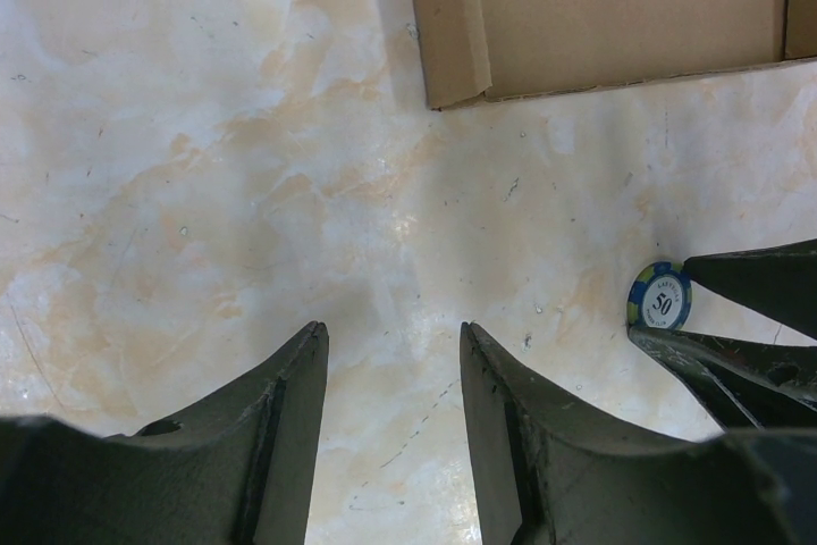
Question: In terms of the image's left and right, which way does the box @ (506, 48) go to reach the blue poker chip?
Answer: right

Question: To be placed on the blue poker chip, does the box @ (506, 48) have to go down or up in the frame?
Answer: down

